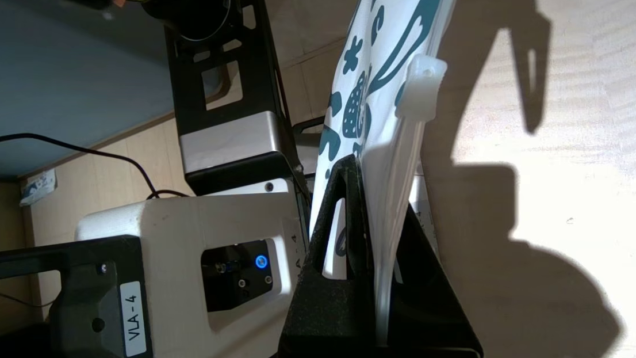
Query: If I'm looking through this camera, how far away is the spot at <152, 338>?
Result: 0.220 metres
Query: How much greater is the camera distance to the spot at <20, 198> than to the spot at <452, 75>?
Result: 1.667 metres
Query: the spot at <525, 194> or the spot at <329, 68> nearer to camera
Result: The spot at <525, 194>
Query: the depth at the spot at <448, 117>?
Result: 0.290 metres
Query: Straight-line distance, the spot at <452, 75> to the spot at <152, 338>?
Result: 0.279 metres
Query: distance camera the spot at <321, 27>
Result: 1.237 metres
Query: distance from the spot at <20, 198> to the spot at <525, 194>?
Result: 2.399 metres
